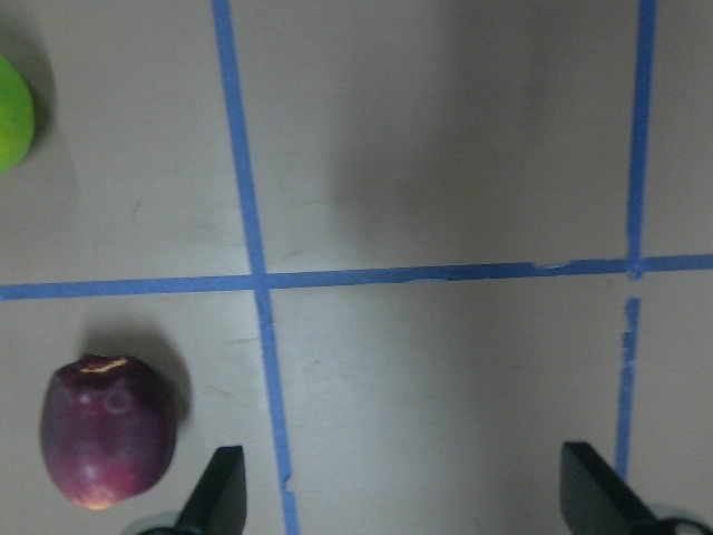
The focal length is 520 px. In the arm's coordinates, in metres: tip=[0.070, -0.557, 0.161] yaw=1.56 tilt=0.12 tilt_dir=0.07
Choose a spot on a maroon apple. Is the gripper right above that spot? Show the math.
Maroon apple: pixel (107, 429)
Going straight down, the gripper lands at: (378, 301)
Gap right in the picture ≈ -0.152 m
Gap up in the picture ≈ -0.057 m
Picture right, in the arm's axes = (cos(yaw), sin(yaw)) = (cos(1.56), sin(1.56)) = (0.011, 1.000)
Picture up, in the arm's axes = (-sin(yaw), cos(yaw)) = (-1.000, 0.011)
Move = gap right · picture right + gap up · picture up = -0.152 · (0.011, 1.000) + (-0.057) · (-1.000, 0.011) = (0.055, -0.153) m
New position = tip + move = (0.070, -0.557) + (0.055, -0.153) = (0.125, -0.710) m
Distance to move = √(0.055² + (-0.153)²) = 0.163 m
Lined up (within 0.02 m)? 0.163 ≥ 0.02, so no
